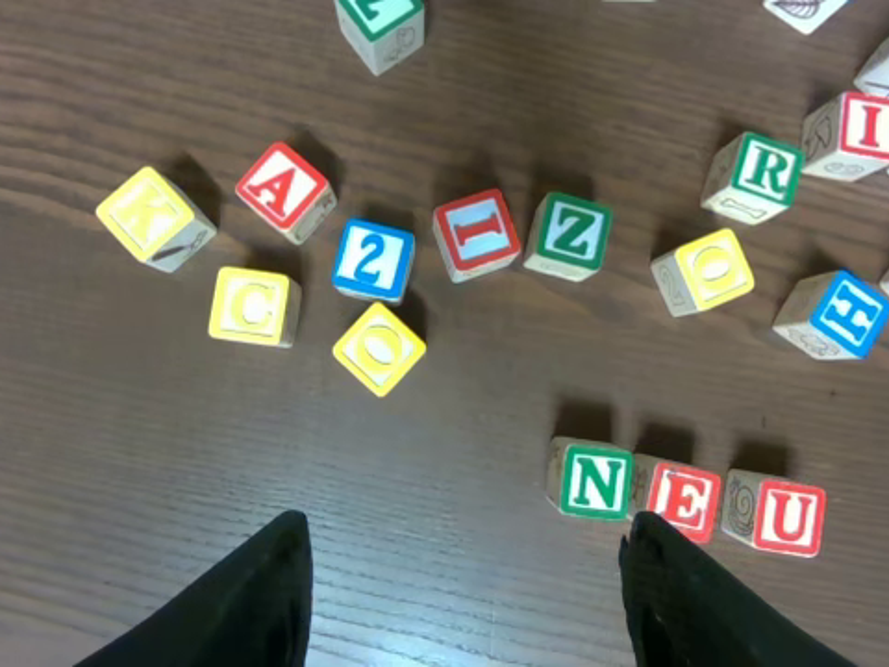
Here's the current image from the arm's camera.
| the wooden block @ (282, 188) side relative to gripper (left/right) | left |
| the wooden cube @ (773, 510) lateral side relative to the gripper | right |
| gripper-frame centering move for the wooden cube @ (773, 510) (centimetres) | 13.6 to the right / 11.1 down |
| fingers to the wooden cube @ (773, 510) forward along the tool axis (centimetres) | 13.0 |
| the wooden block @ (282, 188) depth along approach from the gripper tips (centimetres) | 18.5 |
